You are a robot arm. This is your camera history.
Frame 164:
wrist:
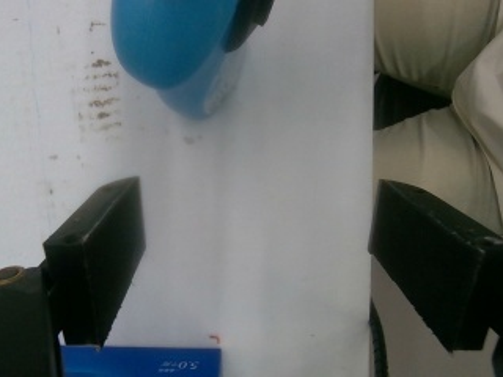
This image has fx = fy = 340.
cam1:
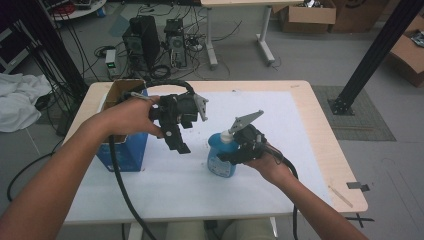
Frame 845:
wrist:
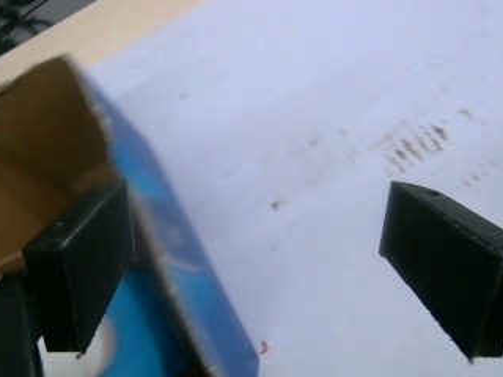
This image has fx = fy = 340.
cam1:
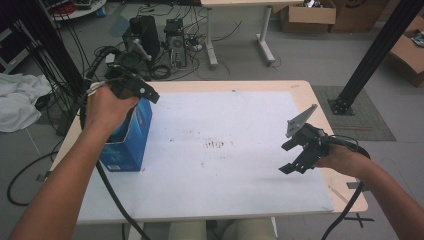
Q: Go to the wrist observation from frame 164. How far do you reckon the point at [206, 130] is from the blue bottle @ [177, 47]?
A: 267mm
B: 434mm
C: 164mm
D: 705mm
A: C
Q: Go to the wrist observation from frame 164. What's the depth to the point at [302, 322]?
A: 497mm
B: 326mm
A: B
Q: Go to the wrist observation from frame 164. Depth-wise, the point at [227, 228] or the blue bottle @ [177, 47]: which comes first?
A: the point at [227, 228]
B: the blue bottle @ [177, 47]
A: B
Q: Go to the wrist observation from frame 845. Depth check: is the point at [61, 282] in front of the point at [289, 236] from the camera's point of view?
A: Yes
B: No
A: A
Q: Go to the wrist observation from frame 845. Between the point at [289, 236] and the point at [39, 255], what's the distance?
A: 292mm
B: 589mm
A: A
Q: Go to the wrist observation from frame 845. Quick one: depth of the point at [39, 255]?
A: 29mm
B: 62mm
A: B
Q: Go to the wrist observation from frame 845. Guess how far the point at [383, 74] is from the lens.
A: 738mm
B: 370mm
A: B
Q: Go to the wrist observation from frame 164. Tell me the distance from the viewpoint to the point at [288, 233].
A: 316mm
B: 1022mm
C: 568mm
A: A
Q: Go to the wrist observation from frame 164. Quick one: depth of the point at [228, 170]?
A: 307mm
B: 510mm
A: A
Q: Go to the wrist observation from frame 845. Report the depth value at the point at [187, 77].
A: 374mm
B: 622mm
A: A
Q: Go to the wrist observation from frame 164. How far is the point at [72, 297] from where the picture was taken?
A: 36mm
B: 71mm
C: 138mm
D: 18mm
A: B
